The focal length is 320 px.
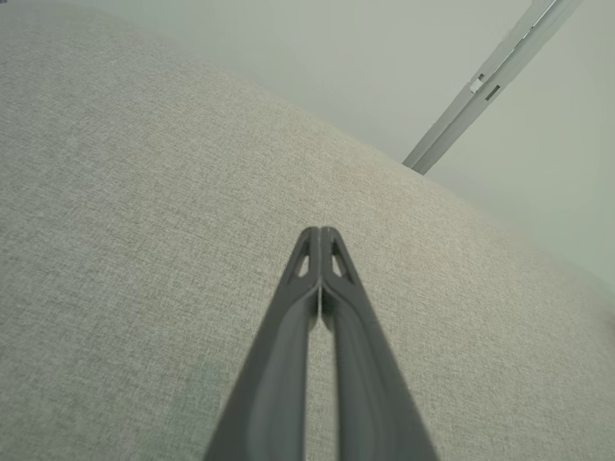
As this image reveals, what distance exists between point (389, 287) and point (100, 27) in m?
0.392

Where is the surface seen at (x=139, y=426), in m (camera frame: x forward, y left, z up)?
(0.129, 0.070, -0.082)

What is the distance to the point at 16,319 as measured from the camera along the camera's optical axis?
13.0 cm

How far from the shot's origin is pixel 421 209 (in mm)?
357

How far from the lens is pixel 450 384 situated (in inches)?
8.36

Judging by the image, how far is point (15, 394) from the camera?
11.7cm

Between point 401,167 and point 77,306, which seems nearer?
point 77,306

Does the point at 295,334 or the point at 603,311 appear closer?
the point at 295,334

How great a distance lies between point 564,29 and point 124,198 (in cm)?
79.0

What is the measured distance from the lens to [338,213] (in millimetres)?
273

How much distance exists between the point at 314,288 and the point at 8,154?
0.206m

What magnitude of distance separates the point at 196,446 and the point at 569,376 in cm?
32.6

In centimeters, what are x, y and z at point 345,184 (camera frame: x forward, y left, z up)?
(31.1, -3.8, 4.6)

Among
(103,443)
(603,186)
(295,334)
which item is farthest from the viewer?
(603,186)

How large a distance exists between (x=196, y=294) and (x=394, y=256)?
16.8cm

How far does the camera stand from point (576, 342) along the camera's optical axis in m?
0.326

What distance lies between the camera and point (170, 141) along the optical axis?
0.778 feet

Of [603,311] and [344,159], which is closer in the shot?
[344,159]

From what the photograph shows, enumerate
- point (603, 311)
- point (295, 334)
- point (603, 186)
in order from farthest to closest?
point (603, 186) → point (603, 311) → point (295, 334)

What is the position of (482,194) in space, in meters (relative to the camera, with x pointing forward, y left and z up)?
(0.811, -0.458, 0.095)

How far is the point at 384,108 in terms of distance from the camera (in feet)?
2.260

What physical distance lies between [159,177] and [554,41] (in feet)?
2.484

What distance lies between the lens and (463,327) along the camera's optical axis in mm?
252
